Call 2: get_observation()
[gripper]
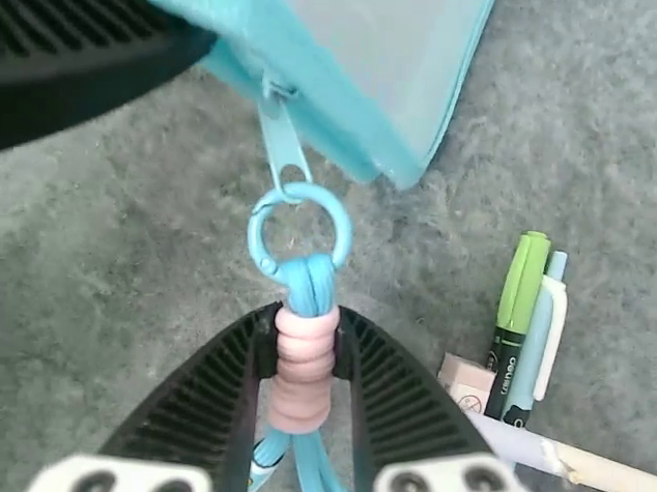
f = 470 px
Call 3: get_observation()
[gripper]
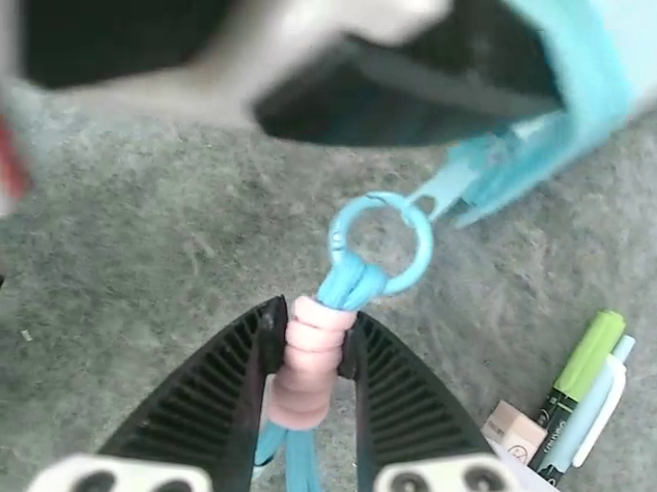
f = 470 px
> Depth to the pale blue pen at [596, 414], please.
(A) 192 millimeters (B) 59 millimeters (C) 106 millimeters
(A) 192 millimeters
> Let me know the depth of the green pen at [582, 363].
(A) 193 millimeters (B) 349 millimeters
(A) 193 millimeters
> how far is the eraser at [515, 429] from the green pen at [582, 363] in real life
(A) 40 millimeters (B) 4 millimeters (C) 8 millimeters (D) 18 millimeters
(A) 40 millimeters
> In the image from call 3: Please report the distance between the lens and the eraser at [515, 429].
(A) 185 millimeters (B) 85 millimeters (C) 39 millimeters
(A) 185 millimeters
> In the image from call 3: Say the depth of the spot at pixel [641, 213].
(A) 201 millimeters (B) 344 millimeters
(A) 201 millimeters
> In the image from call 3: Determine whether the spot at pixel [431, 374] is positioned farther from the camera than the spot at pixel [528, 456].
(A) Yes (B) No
(B) No
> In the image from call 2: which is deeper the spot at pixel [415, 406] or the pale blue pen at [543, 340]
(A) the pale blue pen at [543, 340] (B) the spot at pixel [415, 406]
(A) the pale blue pen at [543, 340]
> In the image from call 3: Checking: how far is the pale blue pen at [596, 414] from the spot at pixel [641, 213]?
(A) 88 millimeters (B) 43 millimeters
(A) 88 millimeters
